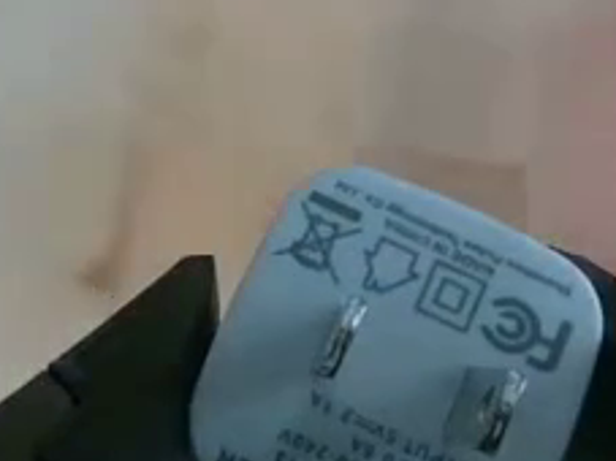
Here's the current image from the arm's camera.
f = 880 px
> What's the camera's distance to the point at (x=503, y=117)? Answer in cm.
About 20.2 centimeters.
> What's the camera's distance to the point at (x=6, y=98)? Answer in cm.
About 17.4 centimeters.
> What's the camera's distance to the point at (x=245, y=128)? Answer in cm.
About 18.7 centimeters.
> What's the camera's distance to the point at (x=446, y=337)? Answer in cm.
About 8.4 centimeters.
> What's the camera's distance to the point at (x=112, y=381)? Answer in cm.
About 7.4 centimeters.
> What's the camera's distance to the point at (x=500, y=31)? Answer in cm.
About 20.0 centimeters.
